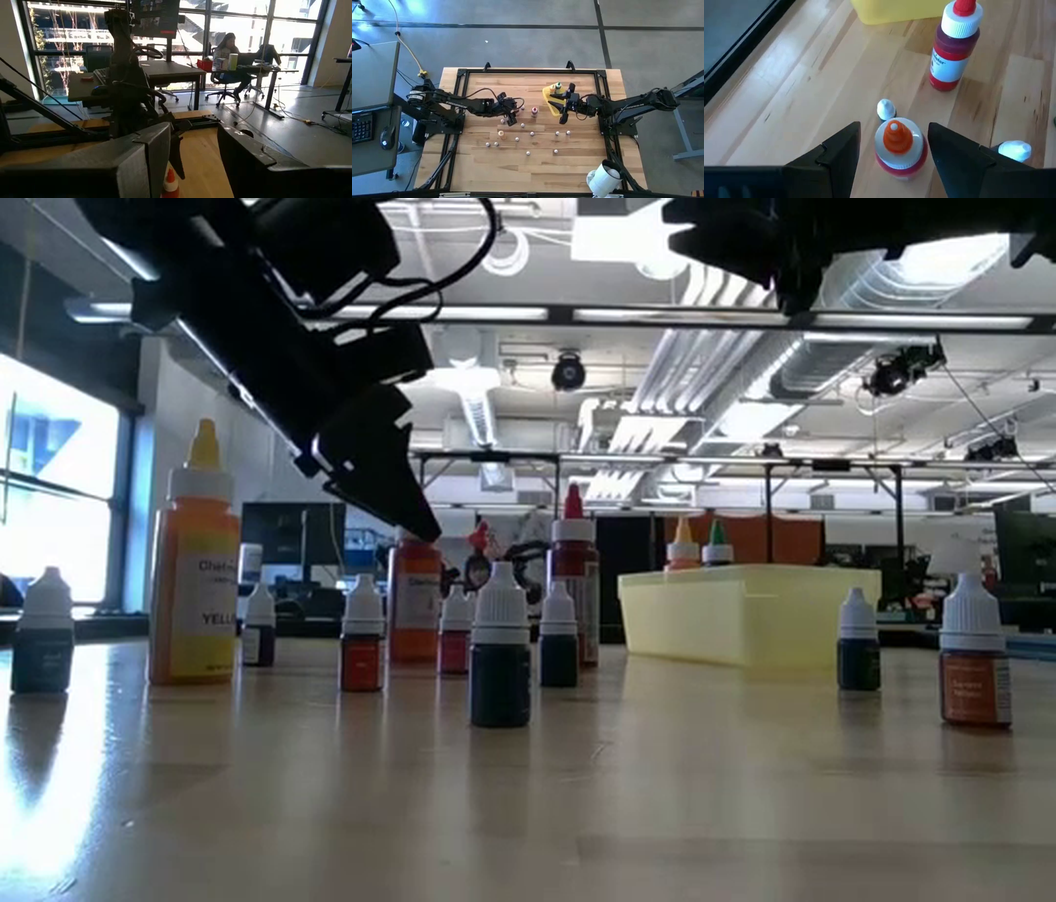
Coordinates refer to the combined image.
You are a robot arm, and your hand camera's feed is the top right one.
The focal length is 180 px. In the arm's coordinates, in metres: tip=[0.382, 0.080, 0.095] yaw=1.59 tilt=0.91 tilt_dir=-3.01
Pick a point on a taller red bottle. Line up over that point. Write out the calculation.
Taller red bottle: at (952, 48)
Going straight down, the gripper lands at: (897, 131)
Offset right in the picture ≈ 0.048 m
Offset up in the picture ≈ 0.072 m
Picture right, in the arm's axes = (cos(yaw), sin(yaw)) = (cos(1.59), sin(1.59)) = (-0.019, 1.000)
Picture up, in the arm's axes = (-sin(yaw), cos(yaw)) = (-1.000, -0.019)
Move = offset right * picture right + offset up * picture up = 0.048 * (-0.019, 1.000) + 0.072 * (-1.000, -0.019) = (-0.073, 0.047) m
New position = tip + move = (0.382, 0.080) + (-0.073, 0.047) = (0.309, 0.127) m
Distance to move = sqrt((-0.073)^2 + 0.047^2) = 0.087 m
Already lined up (within 0.02 m)? 0.087 >= 0.02, so no
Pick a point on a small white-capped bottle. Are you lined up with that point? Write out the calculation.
Small white-capped bottle: at (885, 108)
Going straight down, the gripper lands at: (897, 131)
Offset right in the picture ≈ -0.012 m
Offset up in the picture ≈ 0.043 m
Picture right, in the arm's axes = (cos(yaw), sin(yaw)) = (cos(1.59), sin(1.59)) = (-0.019, 1.000)
Picture up, in the arm's axes = (-sin(yaw), cos(yaw)) = (-1.000, -0.019)
Move = offset right * picture right + offset up * picture up = -0.012 * (-0.019, 1.000) + 0.043 * (-1.000, -0.019) = (-0.043, -0.013) m
New position = tip + move = (0.382, 0.080) + (-0.043, -0.013) = (0.339, 0.067) m
Distance to move = sqrt((-0.043)^2 + (-0.013)^2) = 0.045 m
Lined up (within 0.02 m)? 0.045 >= 0.02, so no
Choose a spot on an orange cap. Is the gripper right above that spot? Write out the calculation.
Orange cap: at (895, 144)
Going straight down, the gripper lands at: (897, 131)
Offset right in the picture ≈ -0.001 m
Offset up in the picture ≈ -0.008 m
Picture right, in the arm's axes = (cos(yaw), sin(yaw)) = (cos(1.59), sin(1.59)) = (-0.019, 1.000)
Picture up, in the arm's axes = (-sin(yaw), cos(yaw)) = (-1.000, -0.019)
Move = offset right * picture right + offset up * picture up = -0.001 * (-0.019, 1.000) + (-0.008) * (-1.000, -0.019) = (0.008, -0.001) m
New position = tip + move = (0.382, 0.080) + (0.008, -0.001) = (0.390, 0.079) m
Distance to move = sqrt(0.008^2 + (-0.001)^2) = 0.008 m
Lined up (within 0.02 m)? 0.008 < 0.02, so yes
